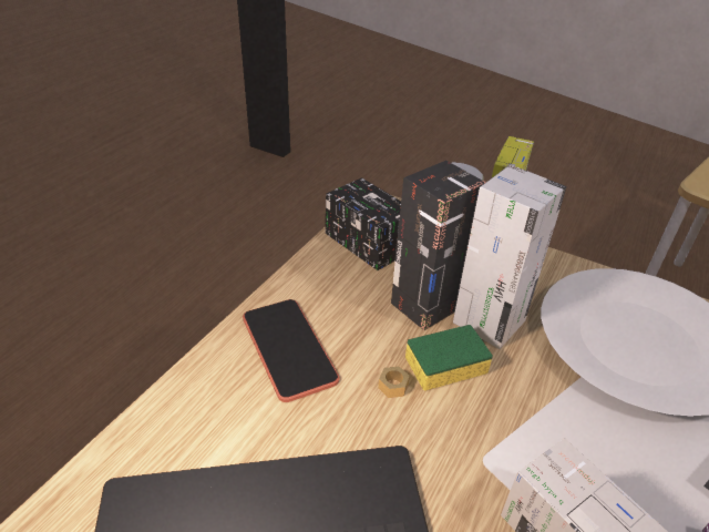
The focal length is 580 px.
Q: Work out how much farther the phone at 289,350 lies from the camera than the spot at pixel 301,481 does.
A: Around 13.9 cm deeper.
Q: Give me the range from the camera to the box at 363,222.
A: I'd say 83.2 cm.
Q: What's the range from the camera to the spot at pixel 163,531?
A: The camera is 53.6 cm from the spot at pixel 163,531.
Q: What distance separates the plate at 633,338 from the box at 363,222?
A: It's about 39.3 cm.
Q: Out of the spot at pixel 349,513 and the plate at 633,338, which one is the farther away?
A: I'd go with the plate at 633,338.
